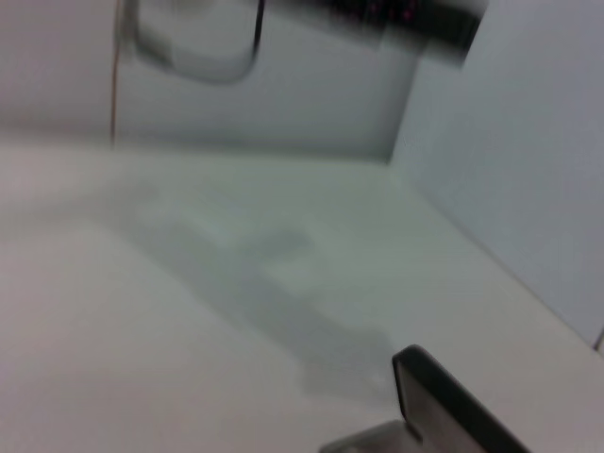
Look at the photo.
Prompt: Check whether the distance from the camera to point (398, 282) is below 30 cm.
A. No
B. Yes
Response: A.

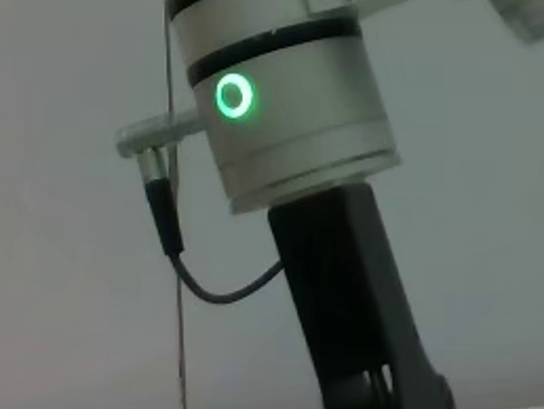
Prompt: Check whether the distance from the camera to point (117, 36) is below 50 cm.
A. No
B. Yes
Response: A.

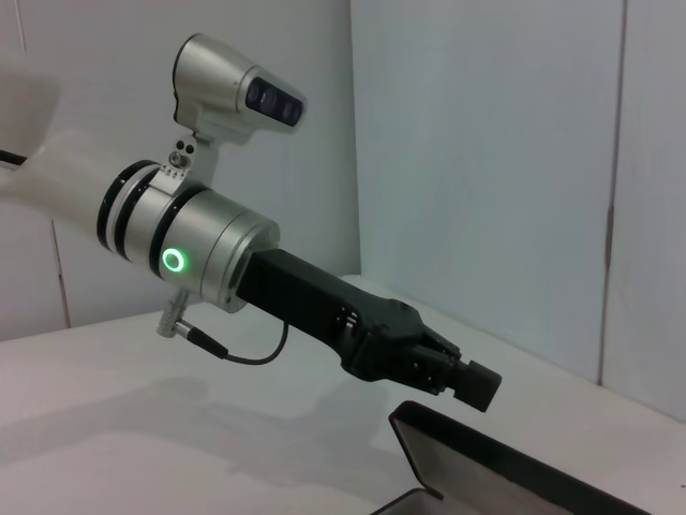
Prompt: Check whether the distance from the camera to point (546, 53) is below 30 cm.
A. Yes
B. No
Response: B.

